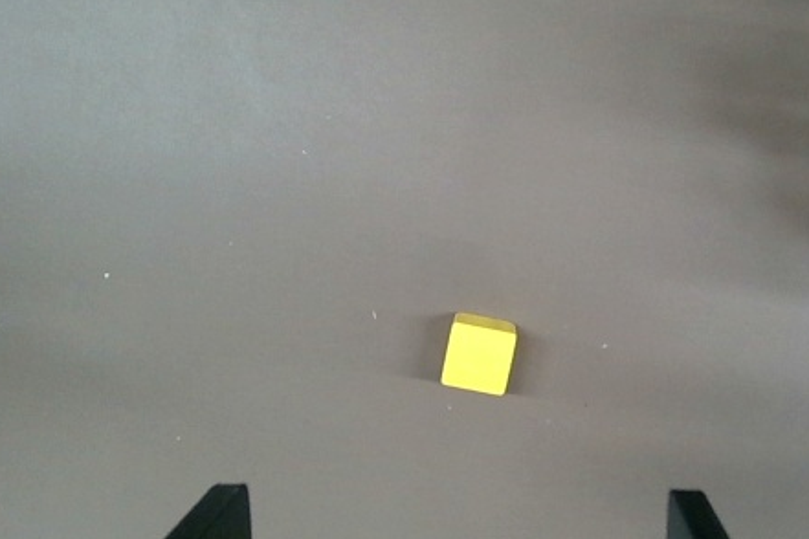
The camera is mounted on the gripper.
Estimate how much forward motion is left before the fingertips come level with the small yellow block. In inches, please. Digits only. 14.6
